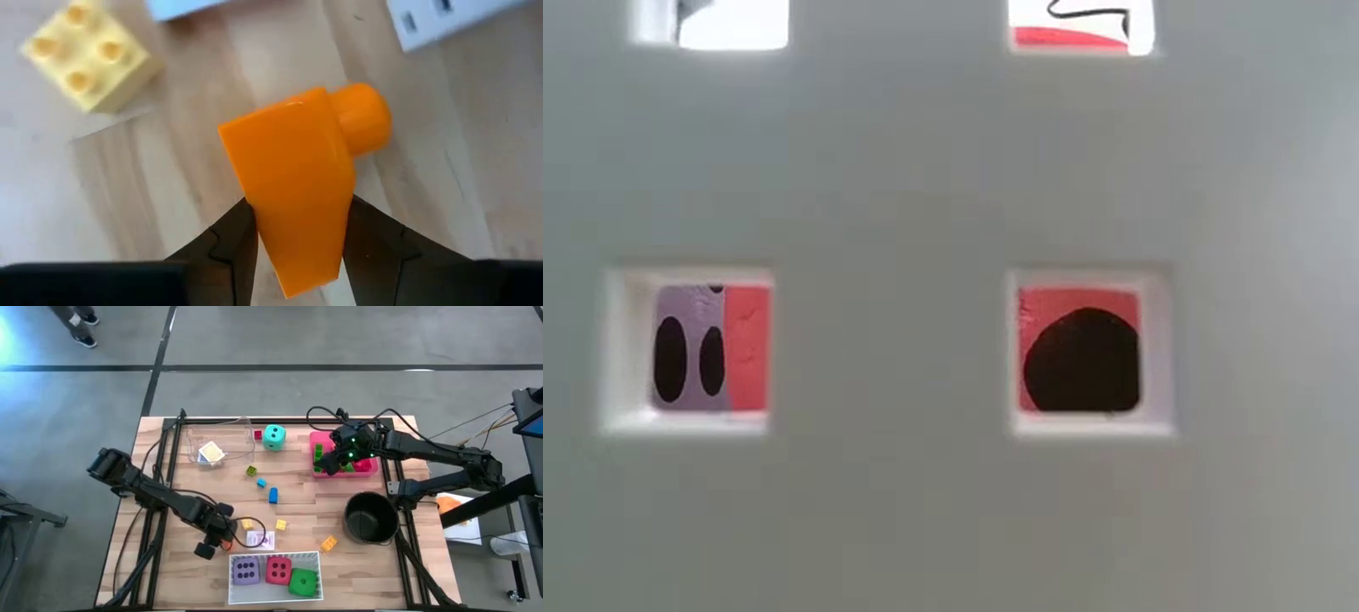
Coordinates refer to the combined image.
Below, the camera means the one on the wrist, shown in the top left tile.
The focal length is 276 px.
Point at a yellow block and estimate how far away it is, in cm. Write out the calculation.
Pixel: (88, 55)
Opposite edges: (60, 88), (121, 26)
Apparent span = sqrt((121 - 60)^2 + (88 - 26)^2) = 87 px
True span ≈ 3.1 cm
Distance = focal length * true span / apparent span = 276 * 3.1 / 87 = 9.8 cm
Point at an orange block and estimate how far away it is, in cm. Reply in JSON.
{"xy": [299, 184], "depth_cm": 9.1}
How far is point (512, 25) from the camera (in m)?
0.128
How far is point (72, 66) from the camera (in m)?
0.098
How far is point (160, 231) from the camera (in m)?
0.128
